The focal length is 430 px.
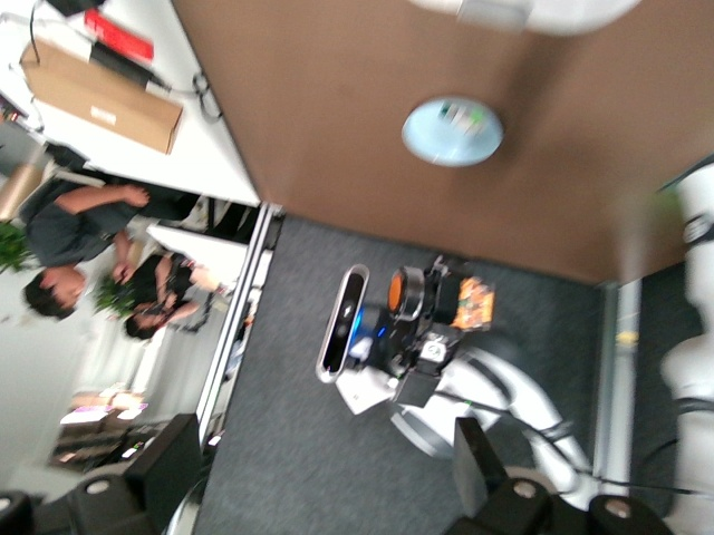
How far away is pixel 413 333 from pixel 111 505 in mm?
342

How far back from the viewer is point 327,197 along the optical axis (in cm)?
125.1

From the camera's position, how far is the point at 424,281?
1.380 ft

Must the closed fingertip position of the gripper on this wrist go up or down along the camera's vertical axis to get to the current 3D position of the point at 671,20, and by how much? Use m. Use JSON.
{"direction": "up", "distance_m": 0.368}

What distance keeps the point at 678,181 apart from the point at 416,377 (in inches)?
28.33

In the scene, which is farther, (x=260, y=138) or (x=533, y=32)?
(x=260, y=138)

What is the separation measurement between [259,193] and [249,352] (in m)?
0.499

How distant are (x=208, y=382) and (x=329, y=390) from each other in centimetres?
36.1

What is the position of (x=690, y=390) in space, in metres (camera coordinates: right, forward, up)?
(0.535, 0.694, -0.197)

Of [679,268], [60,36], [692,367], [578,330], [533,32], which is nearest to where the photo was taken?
[533,32]

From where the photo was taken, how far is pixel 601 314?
1.387 meters

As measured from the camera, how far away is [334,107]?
846 mm

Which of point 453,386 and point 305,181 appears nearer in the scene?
point 453,386

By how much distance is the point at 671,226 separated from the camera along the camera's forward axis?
96.7 cm

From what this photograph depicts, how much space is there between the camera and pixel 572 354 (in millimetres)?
1365

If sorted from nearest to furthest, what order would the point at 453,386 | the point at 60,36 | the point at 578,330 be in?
the point at 453,386 → the point at 60,36 → the point at 578,330

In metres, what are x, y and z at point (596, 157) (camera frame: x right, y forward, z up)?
(0.443, 0.803, 0.210)

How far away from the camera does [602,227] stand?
104.4 cm

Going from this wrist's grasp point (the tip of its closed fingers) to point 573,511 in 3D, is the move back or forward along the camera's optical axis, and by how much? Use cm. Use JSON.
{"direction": "back", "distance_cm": 5.9}

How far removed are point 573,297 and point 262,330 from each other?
3.327ft

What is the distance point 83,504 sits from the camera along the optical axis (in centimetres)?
9.9

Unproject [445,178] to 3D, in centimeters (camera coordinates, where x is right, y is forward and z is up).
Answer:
(19.9, 100.0, 21.1)

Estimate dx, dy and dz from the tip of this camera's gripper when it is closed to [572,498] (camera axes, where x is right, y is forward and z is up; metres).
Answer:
(0.294, 0.405, -0.245)

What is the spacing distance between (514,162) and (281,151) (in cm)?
54.3

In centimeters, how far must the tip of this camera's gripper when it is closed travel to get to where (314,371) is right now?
122.3

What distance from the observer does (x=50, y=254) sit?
2.043 m

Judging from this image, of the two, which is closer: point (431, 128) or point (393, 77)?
point (393, 77)
